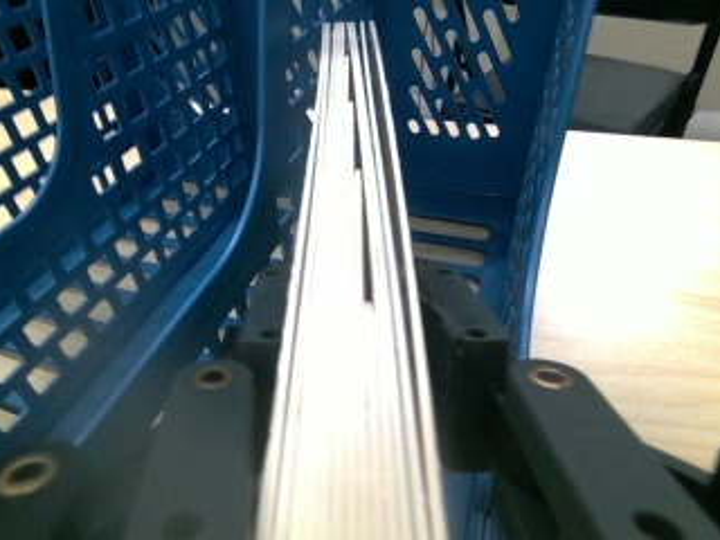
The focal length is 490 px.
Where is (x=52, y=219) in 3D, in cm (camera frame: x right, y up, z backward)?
(-11.5, 1.9, -17.1)

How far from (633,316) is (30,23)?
32.8 centimetres

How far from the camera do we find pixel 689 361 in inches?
8.86

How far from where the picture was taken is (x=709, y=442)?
0.195 metres

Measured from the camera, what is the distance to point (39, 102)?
0.242 meters

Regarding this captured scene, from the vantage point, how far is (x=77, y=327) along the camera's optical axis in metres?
0.194

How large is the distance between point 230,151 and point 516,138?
0.160 meters

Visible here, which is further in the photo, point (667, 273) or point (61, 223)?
point (667, 273)

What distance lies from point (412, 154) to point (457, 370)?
225 millimetres

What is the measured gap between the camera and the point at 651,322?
242 millimetres

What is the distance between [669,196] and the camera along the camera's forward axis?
32.4 cm

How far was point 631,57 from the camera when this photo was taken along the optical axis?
1.188 meters

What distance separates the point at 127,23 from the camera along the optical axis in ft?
0.619

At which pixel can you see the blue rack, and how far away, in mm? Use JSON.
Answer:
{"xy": [59, 226], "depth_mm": 175}

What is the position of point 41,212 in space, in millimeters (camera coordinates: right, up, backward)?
(-116, 21, -166)

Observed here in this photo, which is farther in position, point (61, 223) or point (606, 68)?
point (606, 68)

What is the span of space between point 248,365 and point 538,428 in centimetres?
4.3

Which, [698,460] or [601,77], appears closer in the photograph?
[698,460]
